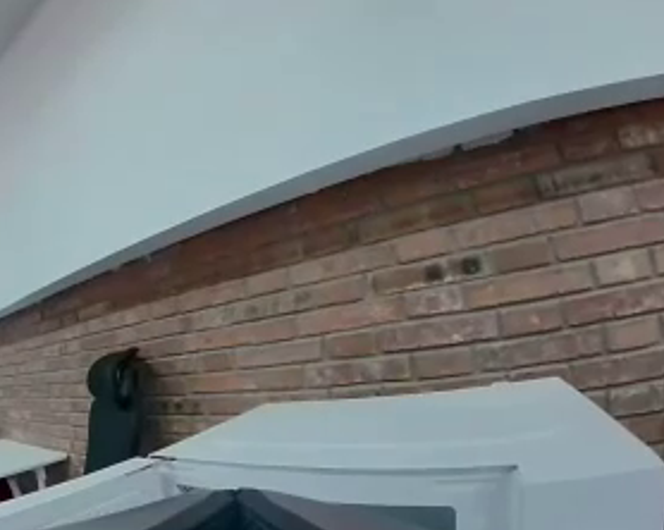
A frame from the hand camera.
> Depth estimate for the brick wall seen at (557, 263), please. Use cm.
Close to 65.8 centimetres.
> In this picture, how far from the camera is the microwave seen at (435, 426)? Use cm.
I'd say 34.0 centimetres.
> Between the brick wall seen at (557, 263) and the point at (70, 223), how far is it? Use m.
The distance is about 1.332 metres.
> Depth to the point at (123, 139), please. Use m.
0.929 metres or so.
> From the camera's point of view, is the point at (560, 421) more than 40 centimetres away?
nope
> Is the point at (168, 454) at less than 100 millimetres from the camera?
nope
